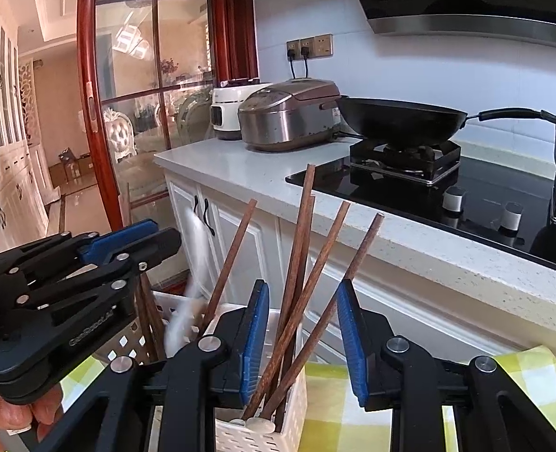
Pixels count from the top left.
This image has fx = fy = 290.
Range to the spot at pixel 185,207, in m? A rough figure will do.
about 1.07m
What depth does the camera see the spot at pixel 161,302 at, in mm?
about 233mm
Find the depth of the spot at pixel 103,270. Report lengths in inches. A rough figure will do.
about 5in
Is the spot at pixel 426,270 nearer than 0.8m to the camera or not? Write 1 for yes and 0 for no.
1
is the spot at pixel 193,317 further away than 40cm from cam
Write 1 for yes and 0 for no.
0
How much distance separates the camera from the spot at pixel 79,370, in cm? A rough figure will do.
about 31cm
